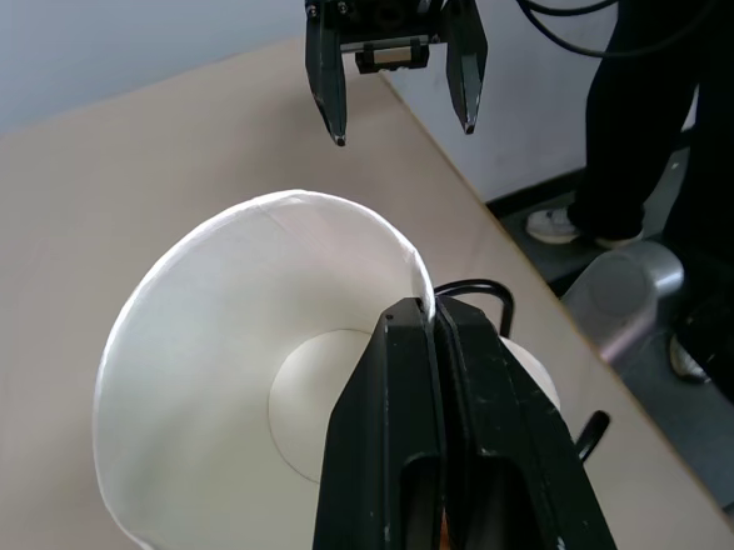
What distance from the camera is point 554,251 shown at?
3.743 ft

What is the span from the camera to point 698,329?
0.44 meters

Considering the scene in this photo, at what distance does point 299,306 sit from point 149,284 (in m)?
0.05

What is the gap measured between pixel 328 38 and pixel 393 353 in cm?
19.1

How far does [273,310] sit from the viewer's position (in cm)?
14.0

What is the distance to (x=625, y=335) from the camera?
45.3 centimetres

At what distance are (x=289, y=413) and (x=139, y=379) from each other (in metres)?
0.05

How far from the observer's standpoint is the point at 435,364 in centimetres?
7.0

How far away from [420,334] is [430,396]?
1.3cm

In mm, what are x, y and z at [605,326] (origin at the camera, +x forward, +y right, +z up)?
(464, 226, -49)

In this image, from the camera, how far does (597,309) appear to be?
0.47m

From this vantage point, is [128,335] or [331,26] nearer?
[128,335]

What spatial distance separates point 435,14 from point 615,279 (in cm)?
33.6

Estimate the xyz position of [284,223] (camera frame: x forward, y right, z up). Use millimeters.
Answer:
(109, -18, 11)

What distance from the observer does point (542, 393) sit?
0.07 m

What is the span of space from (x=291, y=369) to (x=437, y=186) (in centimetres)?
28.6

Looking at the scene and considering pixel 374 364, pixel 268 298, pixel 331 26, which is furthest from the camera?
pixel 331 26

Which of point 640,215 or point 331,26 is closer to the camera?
point 331,26

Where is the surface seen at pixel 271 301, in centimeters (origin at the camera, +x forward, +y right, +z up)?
(13.7, -2.6, -0.7)

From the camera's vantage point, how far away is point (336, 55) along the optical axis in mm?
221

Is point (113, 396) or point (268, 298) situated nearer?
point (113, 396)

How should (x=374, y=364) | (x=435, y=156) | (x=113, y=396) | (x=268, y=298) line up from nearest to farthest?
(x=374, y=364)
(x=113, y=396)
(x=268, y=298)
(x=435, y=156)

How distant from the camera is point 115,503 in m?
0.09
